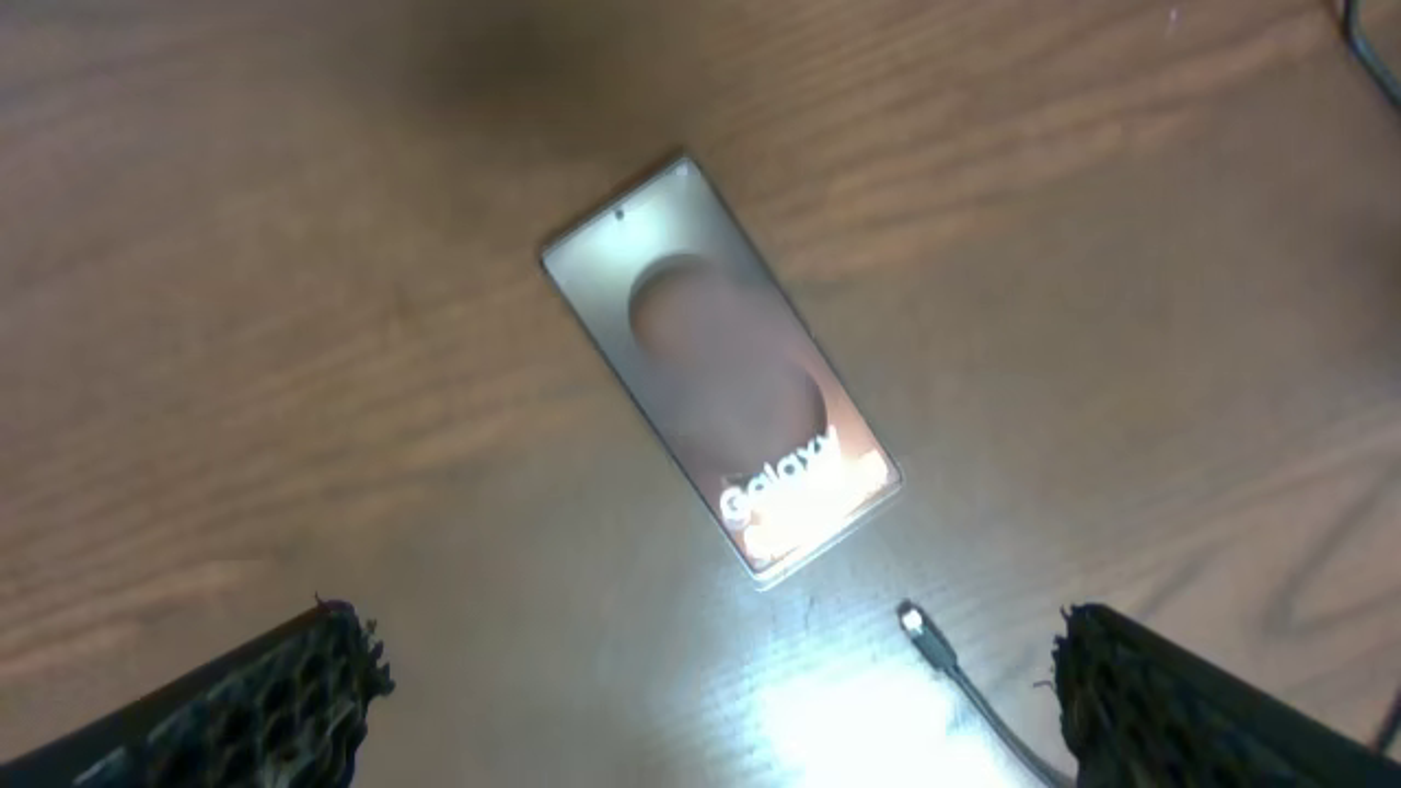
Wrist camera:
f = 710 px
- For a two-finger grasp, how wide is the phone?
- 7.6 centimetres
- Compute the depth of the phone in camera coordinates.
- 29.4 centimetres
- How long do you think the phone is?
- 17.0 centimetres
